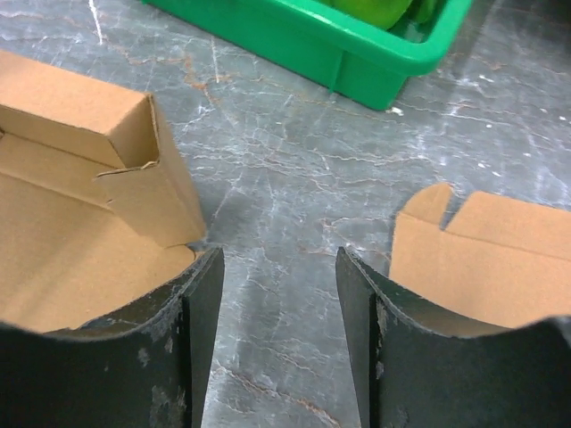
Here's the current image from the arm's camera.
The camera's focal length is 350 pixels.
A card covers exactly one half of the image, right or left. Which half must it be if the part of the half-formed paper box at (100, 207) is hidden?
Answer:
left
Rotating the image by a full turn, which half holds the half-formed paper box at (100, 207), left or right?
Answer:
left
